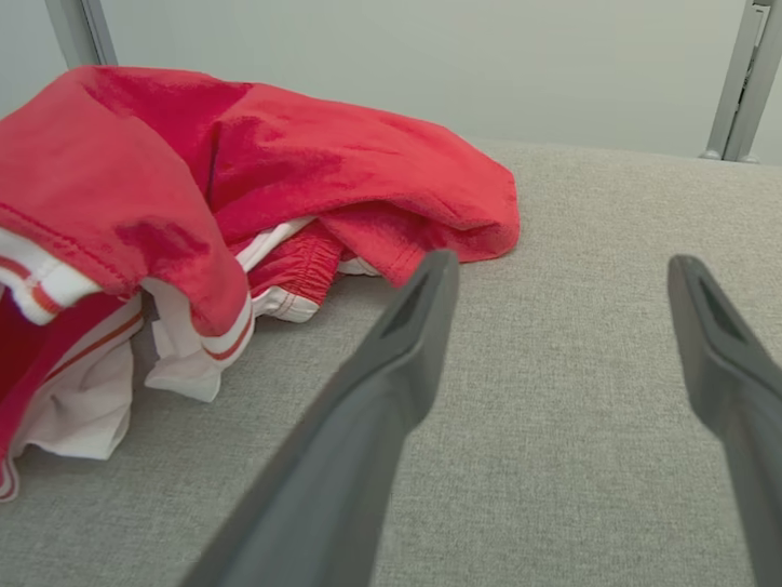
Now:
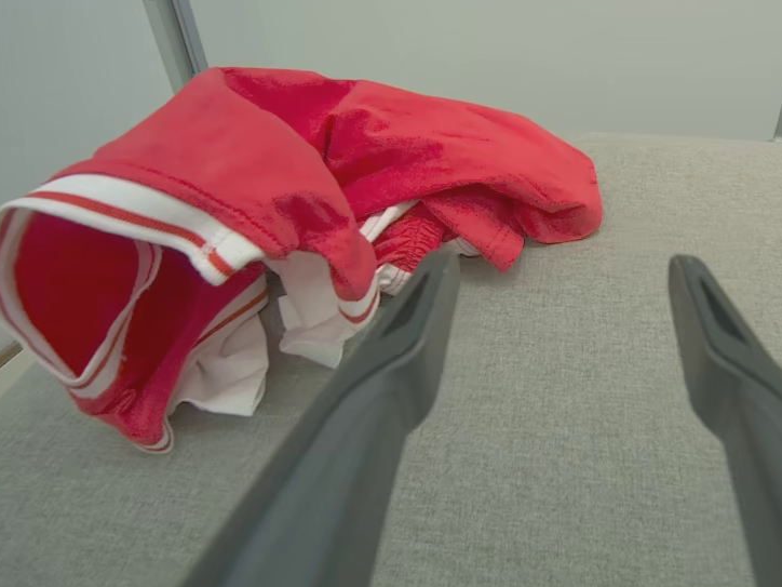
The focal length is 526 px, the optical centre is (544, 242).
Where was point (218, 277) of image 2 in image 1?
[42, 315]
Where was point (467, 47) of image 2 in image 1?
[400, 48]
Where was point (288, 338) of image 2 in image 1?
[155, 371]
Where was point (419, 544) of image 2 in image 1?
out of view
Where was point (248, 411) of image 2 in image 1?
[105, 453]
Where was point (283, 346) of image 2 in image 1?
[148, 380]
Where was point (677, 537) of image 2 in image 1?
[571, 584]
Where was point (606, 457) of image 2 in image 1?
[502, 498]
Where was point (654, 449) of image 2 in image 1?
[553, 487]
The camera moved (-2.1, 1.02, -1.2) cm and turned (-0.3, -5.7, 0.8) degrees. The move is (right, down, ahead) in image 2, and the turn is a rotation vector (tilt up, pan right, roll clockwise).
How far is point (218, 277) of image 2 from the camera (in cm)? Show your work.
Match in image 1: (42, 315)
Lens distortion: too large to triangulate
Depth ≈ 16.4 cm
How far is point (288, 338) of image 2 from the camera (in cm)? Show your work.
Match in image 1: (155, 371)
Lens distortion: too large to triangulate
Depth ≈ 25.0 cm
